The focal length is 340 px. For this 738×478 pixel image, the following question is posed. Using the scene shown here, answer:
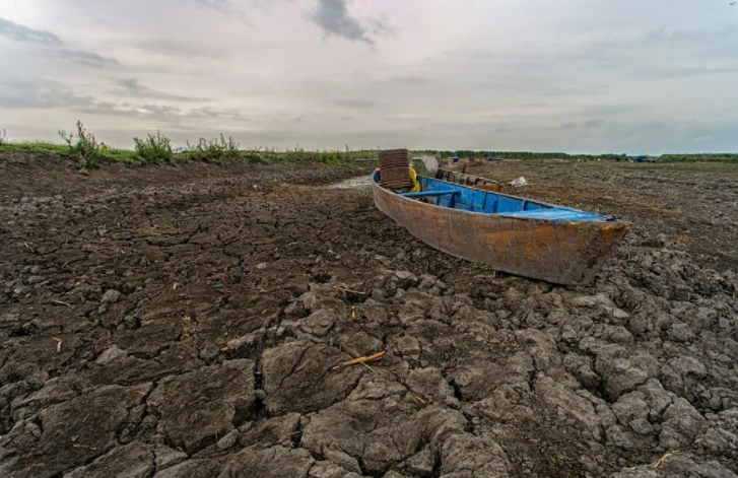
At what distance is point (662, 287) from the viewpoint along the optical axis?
12.3 ft

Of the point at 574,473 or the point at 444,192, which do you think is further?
the point at 444,192

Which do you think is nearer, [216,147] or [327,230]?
[327,230]

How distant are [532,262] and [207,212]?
20.5ft

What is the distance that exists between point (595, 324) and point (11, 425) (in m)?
4.37

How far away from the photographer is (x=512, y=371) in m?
2.58

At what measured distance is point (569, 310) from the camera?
10.9 feet

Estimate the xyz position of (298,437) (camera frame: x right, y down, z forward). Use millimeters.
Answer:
(-419, 1191, 2062)

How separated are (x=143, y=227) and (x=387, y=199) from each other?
435cm

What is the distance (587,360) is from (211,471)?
2.71 metres

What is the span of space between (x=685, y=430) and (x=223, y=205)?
8128 mm

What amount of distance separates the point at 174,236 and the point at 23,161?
694 cm

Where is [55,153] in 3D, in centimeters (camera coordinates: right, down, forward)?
(-877, -238, 963)

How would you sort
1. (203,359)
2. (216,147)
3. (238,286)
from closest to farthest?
(203,359), (238,286), (216,147)

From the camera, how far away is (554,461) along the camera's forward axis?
6.14ft

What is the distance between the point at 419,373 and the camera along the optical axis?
260 cm

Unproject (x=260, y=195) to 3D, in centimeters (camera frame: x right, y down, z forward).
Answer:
(-319, -128, 1010)

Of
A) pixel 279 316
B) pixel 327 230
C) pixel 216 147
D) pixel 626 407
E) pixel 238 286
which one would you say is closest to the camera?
pixel 626 407

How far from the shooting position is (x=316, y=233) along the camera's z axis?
238 inches

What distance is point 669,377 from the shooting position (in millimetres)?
2514

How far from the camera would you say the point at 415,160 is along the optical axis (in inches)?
984

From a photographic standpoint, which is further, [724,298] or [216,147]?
[216,147]

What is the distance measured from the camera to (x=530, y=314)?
330 cm
